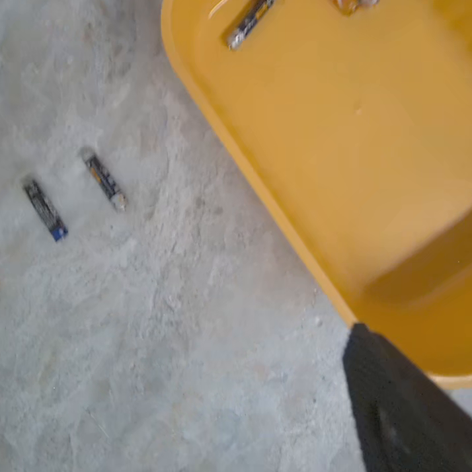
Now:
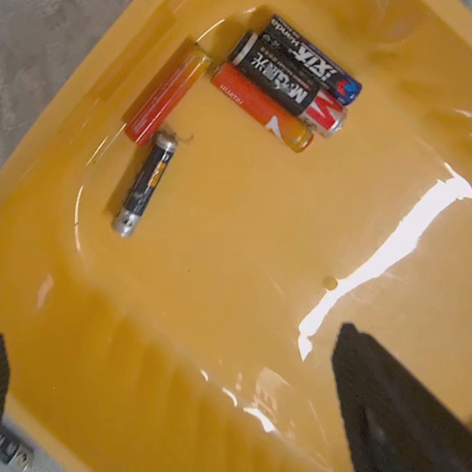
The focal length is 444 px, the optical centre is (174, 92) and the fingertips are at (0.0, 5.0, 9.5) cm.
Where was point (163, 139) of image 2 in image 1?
out of view
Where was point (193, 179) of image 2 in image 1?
[280, 27]
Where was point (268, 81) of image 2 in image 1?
out of view
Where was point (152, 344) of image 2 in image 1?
[236, 127]
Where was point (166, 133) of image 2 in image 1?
out of view
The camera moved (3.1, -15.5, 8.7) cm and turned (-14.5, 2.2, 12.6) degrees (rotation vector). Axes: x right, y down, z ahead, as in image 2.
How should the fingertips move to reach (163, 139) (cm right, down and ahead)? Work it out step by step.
In image 1: out of view, so can't triangulate
Estimated depth ≈ 17.1 cm
Right of the camera = (x − centre x) × depth ÷ focal length = (163 − 174) × 17.1 ÷ 444 = -0.4 cm
Down from the camera = (y − centre y) × depth ÷ focal length = (139 − 92) × 17.1 ÷ 444 = 1.8 cm
From the fingertips = (right, down, depth) − fingertips = (-0.4, 1.8, 17.1) − (0.0, 5.0, 9.5) = (-0.4, -3.2, 7.6) cm
If I closed now, would that point be between the fingertips? no
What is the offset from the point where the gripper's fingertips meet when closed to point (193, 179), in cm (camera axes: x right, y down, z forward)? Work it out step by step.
In image 1: (280, 27)
Lens distortion: small
With the camera's turn undone = (280, 27) rotated by (14.5, -2.2, -12.6) degrees = (239, -115)
Disparity in y = -115 − 179 = -294 px
Pixels from centre = -115 − 92 = -207 px
Depth = (focal length × move down − pixels from centre × move ahead) ÷ disparity = (444 × (-15.5) − (-207) × 8.7) ÷ (-294) = (-6882 − (-1800.9)) ÷ (-294) = -5081.1 ÷ (-294) = 17.3 cm
Right of the camera ≈ 0.7 cm
Down from the camera ≈ 3.2 cm
From the fingertips = (right, down, depth) − fingertips = (0.7, 3.2, 17.3) − (0.0, 5.0, 9.5) = (0.7, -1.8, 7.8) cm
If I closed now, would that point be between the fingertips? no
